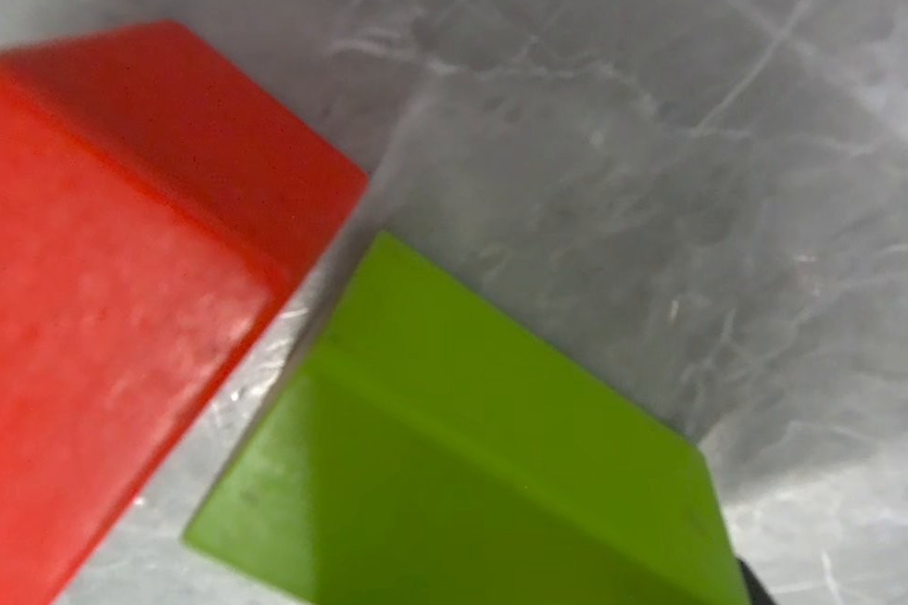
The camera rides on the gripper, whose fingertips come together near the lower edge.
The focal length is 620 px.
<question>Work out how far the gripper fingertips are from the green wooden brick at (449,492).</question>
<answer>4.0 cm.</answer>
